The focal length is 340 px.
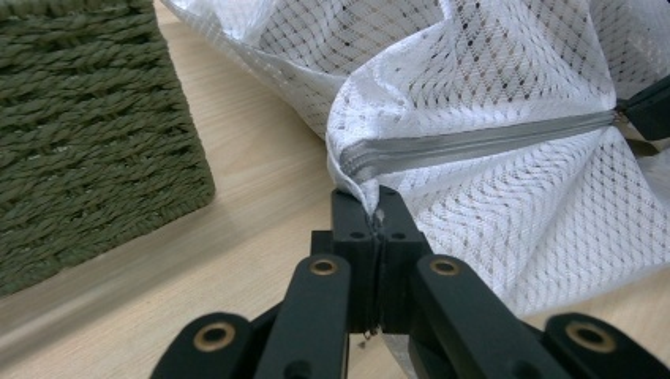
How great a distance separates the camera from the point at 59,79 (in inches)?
4.65

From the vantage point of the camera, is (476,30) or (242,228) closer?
(476,30)

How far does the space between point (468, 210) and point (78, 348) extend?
0.185 m

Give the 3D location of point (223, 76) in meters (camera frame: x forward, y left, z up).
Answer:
(0.290, 0.095, 0.096)

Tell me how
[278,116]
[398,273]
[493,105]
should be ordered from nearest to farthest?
1. [398,273]
2. [493,105]
3. [278,116]

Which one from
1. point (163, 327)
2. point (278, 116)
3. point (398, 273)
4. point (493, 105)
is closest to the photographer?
point (398, 273)

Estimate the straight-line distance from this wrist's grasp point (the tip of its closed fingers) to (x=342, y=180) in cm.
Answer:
0.9

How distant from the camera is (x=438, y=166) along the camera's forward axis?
6.45 inches

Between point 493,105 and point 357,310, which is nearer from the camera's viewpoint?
point 357,310

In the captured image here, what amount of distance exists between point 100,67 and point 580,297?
0.240m

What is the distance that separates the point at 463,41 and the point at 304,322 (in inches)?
6.32

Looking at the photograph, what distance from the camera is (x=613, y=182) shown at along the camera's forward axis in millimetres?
199

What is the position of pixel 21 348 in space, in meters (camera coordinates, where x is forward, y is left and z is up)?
(0.145, 0.133, -0.067)

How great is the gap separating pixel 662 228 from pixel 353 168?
0.190 m

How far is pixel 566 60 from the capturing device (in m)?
0.194

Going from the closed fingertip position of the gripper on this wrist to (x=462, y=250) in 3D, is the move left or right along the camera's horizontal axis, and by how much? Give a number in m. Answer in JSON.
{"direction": "right", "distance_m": 0.047}

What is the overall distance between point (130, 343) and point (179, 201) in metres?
0.071

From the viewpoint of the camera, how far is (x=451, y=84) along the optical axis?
168mm

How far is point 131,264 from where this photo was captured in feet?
0.570

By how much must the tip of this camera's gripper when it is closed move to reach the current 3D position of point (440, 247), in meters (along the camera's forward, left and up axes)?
(0.041, -0.037, -0.024)

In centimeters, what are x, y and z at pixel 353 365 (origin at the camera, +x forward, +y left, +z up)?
(15.2, -0.8, -7.8)

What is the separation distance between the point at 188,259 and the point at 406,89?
0.452 ft

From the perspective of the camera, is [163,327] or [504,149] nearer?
[163,327]

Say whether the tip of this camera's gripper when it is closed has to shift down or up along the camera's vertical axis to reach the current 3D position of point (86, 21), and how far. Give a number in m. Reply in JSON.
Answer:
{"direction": "up", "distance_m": 0.058}

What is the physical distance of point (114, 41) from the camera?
0.398 feet

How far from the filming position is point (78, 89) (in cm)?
12.3

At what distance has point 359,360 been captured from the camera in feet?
0.506
